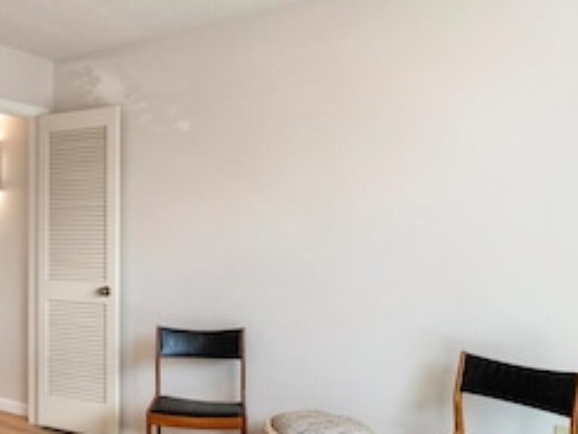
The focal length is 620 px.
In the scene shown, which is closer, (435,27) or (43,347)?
(435,27)

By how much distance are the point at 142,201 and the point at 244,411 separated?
1421 millimetres

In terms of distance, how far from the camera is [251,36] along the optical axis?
136 inches

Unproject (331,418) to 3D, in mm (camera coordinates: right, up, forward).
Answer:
(156, -894, 2845)

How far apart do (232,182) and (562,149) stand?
1478mm

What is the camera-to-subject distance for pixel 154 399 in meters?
3.26

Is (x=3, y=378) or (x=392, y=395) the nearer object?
(x=392, y=395)

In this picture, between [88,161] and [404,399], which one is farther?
[88,161]

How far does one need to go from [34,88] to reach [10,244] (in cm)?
114

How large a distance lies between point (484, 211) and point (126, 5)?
1956 millimetres

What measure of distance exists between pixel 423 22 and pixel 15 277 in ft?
9.78

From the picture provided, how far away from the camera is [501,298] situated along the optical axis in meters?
2.98

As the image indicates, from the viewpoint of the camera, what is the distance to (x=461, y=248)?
3.04 metres

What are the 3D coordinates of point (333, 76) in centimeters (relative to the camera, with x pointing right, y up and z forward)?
(17, 68, 328)

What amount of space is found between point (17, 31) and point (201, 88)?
3.68 feet

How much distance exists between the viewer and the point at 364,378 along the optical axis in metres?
3.15

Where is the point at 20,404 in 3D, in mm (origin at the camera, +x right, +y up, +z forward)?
(-1909, -1349, 4049)

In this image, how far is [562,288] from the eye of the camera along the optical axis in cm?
289

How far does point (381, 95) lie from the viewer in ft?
10.5

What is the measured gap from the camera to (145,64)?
3709 mm

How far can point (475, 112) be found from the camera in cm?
304
